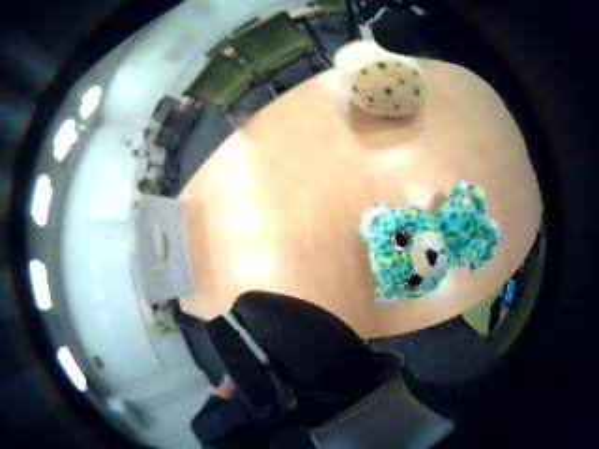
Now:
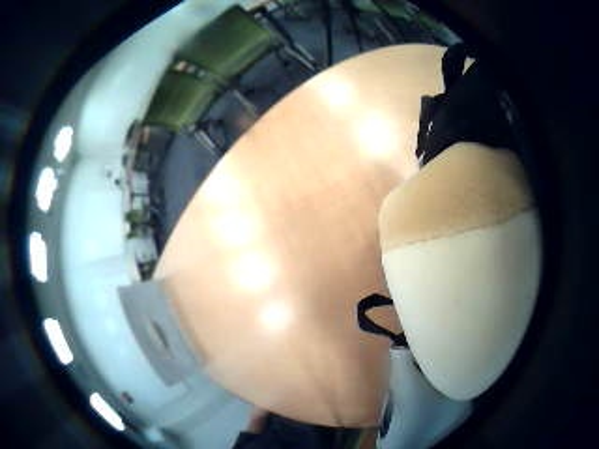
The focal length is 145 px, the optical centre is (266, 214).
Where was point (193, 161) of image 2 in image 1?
[216, 141]
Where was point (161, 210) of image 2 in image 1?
[175, 184]
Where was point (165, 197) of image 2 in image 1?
[181, 172]
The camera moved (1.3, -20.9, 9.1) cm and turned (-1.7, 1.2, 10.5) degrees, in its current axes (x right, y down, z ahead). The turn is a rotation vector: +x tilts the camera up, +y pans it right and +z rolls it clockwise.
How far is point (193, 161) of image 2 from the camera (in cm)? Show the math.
Match in image 1: (216, 141)
Lens distortion: too large to triangulate
Depth by eye ≈ 138.2 cm
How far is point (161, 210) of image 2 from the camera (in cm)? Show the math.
Match in image 1: (175, 184)
Lens distortion: too large to triangulate
Depth by eye ≈ 182.2 cm
